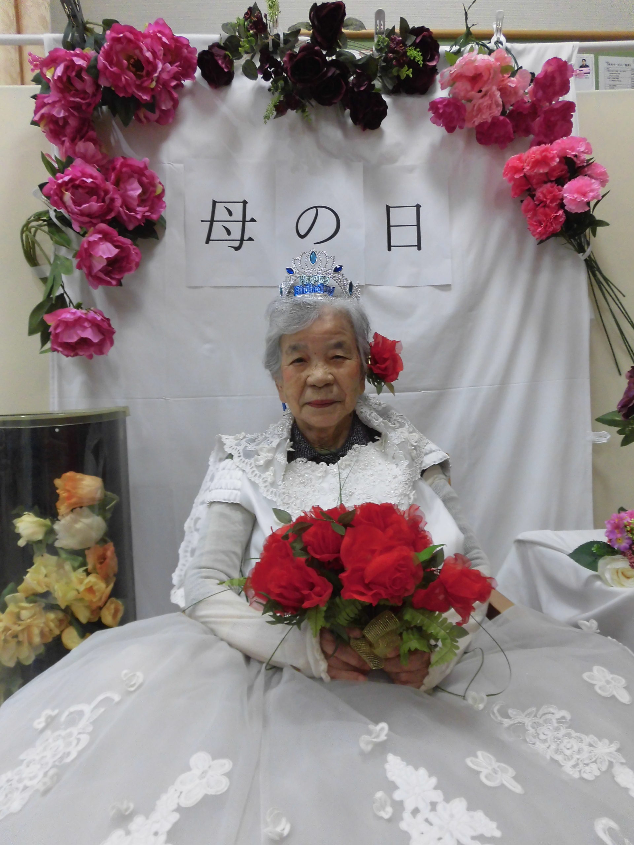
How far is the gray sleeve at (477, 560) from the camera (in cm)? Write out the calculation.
Edge pixels: (438, 465), (439, 683)
Real size ≈ 34.9 cm
Apparent size = √((439 - 438)² + (683 - 465)²) = 218 px
Focal length ≈ 590 px
Depth = focal length × real size / apparent size = 590 × 34.9 / 218 = 94.5 cm
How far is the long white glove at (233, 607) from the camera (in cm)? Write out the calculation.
Edge pixels: (215, 502), (312, 677)
Real size ≈ 31.2 cm
Apparent size = √((312 - 215)² + (677 - 502)²) = 200 px
Depth = focal length × real size / apparent size = 590 × 31.2 / 200 = 92.0 cm
